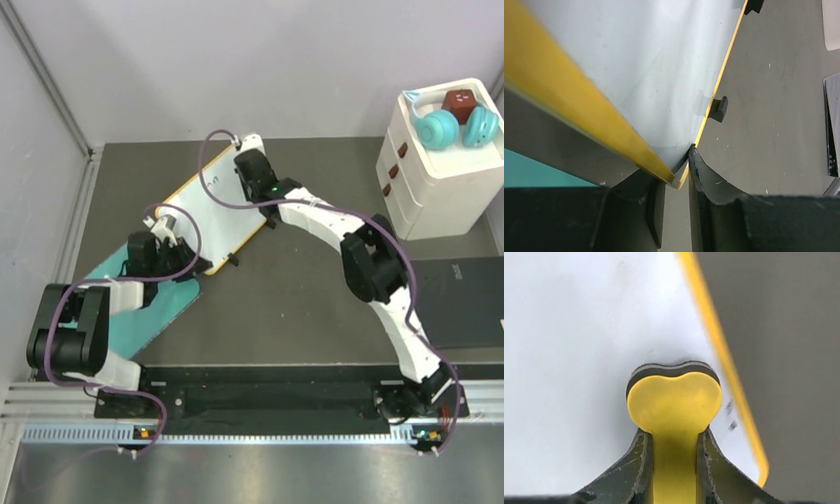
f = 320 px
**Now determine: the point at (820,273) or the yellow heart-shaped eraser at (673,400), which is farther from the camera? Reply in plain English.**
It's the point at (820,273).

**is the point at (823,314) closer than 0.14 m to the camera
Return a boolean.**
False

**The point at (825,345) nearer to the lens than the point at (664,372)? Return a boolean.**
False

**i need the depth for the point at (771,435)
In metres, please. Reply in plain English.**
Somewhere near 0.235 m.

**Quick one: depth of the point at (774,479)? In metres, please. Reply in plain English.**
Roughly 0.229 m from the viewpoint.

